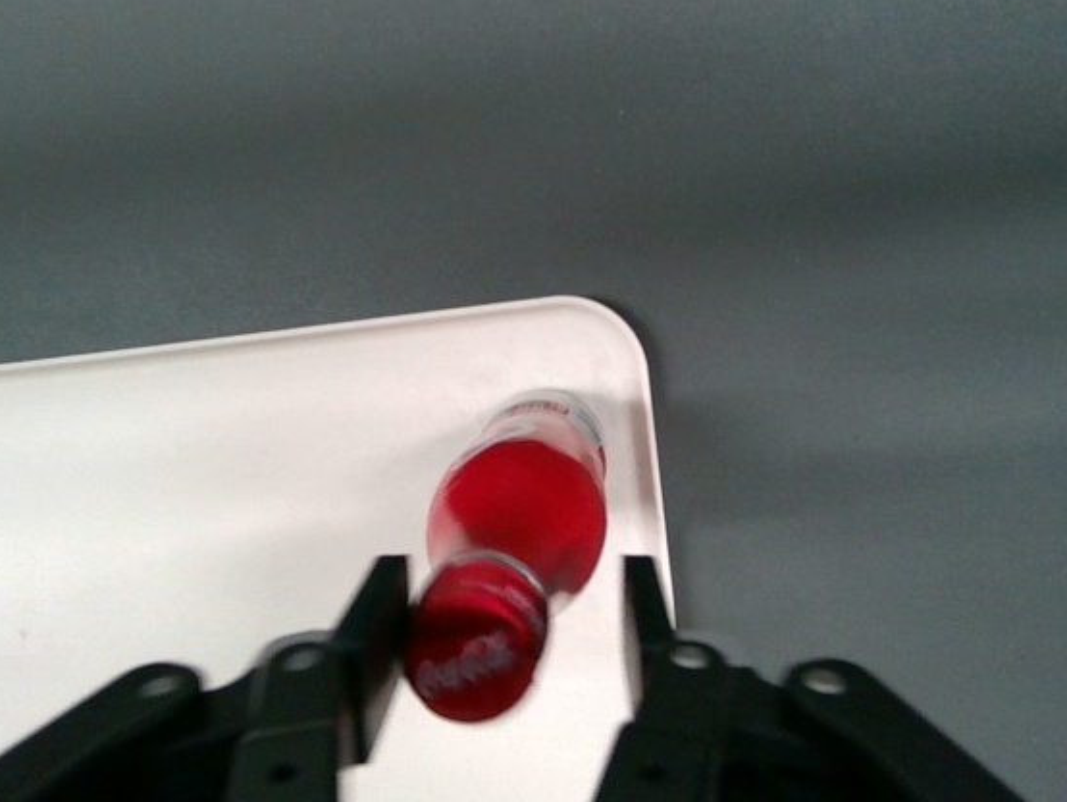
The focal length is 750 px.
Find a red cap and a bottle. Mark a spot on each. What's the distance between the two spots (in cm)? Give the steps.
Red cap: pixel (480, 614), depth ≈ 13.6 cm
Bottle: pixel (519, 507), depth ≈ 18.3 cm
Difference across the image ≈ 1.0 cm
Depth difference = 18.3 - 13.6 = 4.7 cm
Distance = √(difference across the image² + depth difference²) = √(1.0² + 4.7²) = 4.8 cm
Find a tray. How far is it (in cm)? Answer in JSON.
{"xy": [189, 502], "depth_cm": 33.3}
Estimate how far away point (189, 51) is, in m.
0.320
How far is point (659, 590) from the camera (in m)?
0.132
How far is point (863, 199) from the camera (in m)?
0.304
